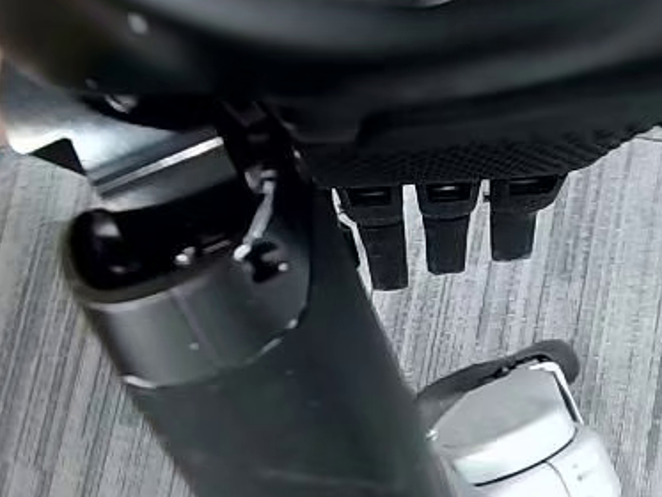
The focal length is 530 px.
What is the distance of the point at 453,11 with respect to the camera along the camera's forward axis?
0.047 m

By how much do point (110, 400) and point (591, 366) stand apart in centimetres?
53.5

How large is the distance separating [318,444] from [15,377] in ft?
2.251

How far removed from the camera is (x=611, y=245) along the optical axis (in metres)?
0.571

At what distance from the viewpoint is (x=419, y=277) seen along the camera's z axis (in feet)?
1.950

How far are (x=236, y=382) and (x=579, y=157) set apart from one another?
54mm

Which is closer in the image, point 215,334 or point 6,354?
point 215,334

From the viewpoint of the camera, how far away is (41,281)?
0.664 m

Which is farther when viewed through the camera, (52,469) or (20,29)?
(52,469)

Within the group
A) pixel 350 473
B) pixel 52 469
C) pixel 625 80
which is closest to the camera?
pixel 625 80

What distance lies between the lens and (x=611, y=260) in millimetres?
568

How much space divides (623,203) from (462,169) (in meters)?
0.593

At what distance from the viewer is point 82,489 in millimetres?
605

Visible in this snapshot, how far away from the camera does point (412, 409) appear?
0.081 metres

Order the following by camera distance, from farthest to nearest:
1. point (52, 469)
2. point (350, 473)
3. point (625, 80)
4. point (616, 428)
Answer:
point (52, 469) > point (616, 428) > point (350, 473) > point (625, 80)

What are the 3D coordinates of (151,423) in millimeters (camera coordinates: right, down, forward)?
(-23, 23, 71)

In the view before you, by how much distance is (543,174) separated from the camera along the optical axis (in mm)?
83

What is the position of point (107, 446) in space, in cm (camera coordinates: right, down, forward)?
(-24.9, 22.3, 61.1)

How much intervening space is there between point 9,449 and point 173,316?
69.7cm

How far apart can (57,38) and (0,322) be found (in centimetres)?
71.1

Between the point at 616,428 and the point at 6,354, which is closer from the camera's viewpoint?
the point at 616,428

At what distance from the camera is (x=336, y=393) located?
0.226ft

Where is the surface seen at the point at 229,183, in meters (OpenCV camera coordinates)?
(-0.011, -0.007, 0.063)
